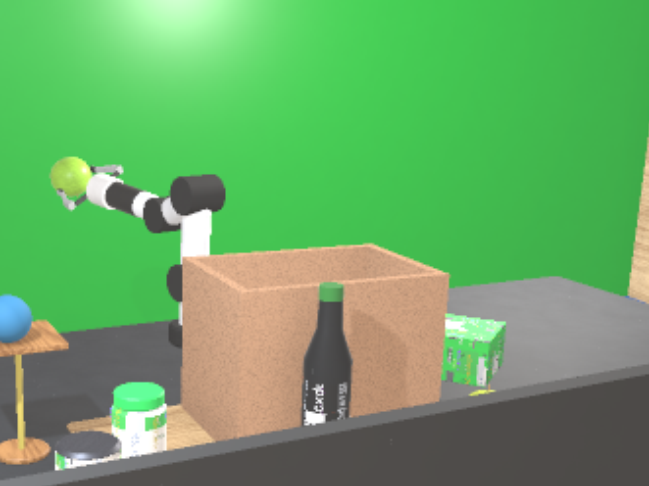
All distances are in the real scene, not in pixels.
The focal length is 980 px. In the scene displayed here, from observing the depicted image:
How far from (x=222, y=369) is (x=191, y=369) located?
0.12 metres

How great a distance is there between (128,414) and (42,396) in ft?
1.40

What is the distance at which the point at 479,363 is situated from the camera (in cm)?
153.2

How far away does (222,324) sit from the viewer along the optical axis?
1.23 m

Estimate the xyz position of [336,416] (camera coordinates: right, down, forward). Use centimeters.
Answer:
(1.4, 21.0, 118.3)

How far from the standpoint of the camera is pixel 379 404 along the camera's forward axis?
4.259ft

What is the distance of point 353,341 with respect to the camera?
49.55 inches

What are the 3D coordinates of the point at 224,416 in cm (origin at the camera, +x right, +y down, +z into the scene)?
(-12.7, 22.2, 124.0)

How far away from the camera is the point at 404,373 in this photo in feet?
4.29

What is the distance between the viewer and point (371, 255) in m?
1.46

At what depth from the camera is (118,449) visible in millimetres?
956

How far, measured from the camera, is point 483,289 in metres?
2.15

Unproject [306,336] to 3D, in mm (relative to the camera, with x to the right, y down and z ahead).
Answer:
(-22, 117, 1223)

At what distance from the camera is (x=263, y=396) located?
1.21 m
